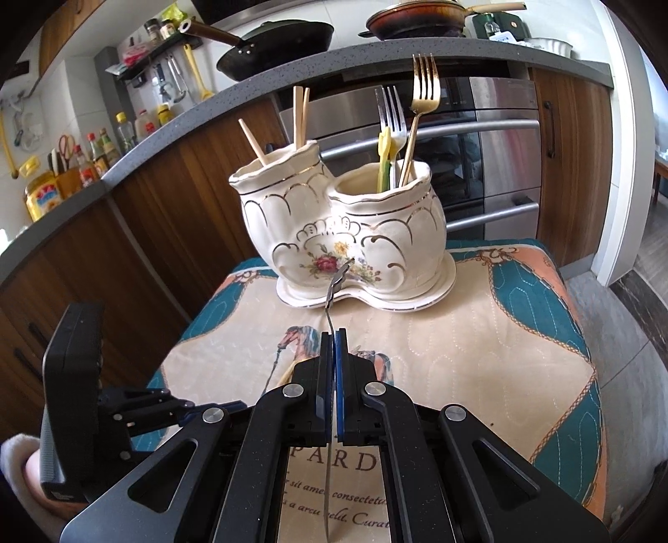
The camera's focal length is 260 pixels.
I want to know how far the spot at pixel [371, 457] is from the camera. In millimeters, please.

136 millimeters.

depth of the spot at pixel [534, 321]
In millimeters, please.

165 millimeters.

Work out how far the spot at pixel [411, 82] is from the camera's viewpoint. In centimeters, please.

37.3 centimeters.

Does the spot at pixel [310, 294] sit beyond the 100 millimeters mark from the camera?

Yes.

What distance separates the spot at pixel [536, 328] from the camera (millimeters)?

160 millimeters.

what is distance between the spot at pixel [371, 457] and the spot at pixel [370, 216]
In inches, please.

6.3 inches.

